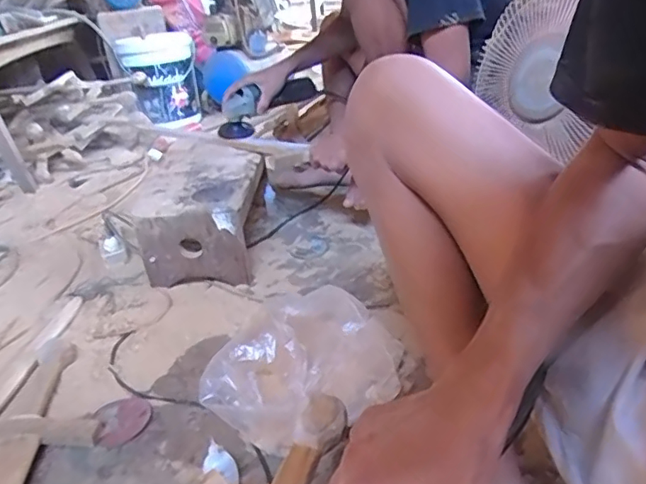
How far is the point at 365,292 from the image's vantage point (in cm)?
115.1

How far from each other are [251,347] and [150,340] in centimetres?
27.6

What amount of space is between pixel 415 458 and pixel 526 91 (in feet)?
1.95

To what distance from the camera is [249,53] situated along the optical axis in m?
2.45

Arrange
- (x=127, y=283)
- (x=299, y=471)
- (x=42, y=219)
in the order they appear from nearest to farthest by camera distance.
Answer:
(x=299, y=471)
(x=127, y=283)
(x=42, y=219)

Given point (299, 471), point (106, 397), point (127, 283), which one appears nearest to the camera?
point (299, 471)

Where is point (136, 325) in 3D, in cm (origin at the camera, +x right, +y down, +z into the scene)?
(-36.6, 16.5, 108.9)

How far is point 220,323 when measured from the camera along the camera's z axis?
1095 millimetres

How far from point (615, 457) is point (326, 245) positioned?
954 millimetres

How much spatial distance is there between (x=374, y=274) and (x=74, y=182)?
1.18 meters

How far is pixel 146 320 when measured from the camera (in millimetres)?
1105

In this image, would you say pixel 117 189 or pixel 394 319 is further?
pixel 117 189

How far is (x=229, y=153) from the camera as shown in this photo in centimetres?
137.1

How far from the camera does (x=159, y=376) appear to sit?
0.98m

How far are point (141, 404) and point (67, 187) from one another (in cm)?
113.9

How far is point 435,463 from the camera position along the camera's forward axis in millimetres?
356

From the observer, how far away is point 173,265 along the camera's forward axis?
120.2 centimetres

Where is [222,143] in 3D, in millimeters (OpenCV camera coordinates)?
(-257, -252, 1423)

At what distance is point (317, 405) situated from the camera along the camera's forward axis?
0.57 meters

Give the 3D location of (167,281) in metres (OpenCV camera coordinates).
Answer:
(-0.343, 0.088, 1.224)

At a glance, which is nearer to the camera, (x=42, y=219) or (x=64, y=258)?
(x=64, y=258)

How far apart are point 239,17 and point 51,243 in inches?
53.36

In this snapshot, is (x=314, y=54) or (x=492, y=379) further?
(x=314, y=54)
